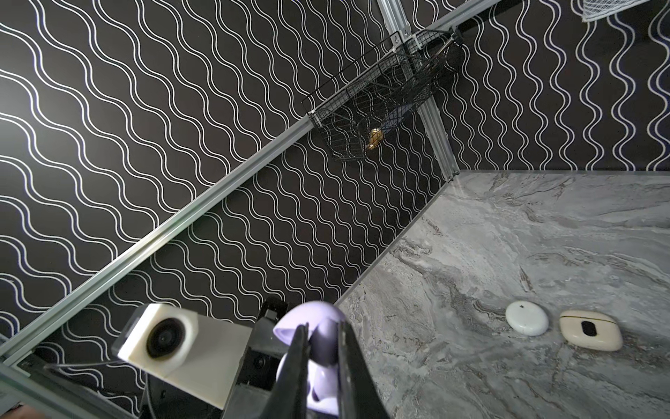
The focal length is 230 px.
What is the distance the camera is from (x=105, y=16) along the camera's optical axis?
0.380 metres

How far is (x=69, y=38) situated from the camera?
36.5 centimetres

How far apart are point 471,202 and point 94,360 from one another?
0.885 meters

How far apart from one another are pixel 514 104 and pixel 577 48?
13.5cm

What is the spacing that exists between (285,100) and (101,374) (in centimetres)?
62.4

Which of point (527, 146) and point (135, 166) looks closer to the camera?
point (135, 166)

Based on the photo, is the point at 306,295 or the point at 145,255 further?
the point at 306,295

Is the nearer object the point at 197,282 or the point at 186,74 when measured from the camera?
the point at 186,74

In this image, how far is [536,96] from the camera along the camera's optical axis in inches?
20.67

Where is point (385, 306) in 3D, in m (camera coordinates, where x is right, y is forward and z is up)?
(0.140, 0.520, -0.214)

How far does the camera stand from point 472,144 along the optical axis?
2.316 ft

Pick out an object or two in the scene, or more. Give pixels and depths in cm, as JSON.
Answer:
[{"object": "case", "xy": [323, 392], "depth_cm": 6.2}]

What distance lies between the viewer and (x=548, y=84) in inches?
19.63

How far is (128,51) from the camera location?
39.9cm

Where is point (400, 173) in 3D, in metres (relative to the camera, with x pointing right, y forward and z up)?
(0.240, 0.727, 0.087)

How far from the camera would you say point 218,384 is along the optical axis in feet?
0.550

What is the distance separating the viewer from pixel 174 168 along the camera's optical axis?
0.453 m

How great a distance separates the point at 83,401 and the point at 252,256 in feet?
1.191
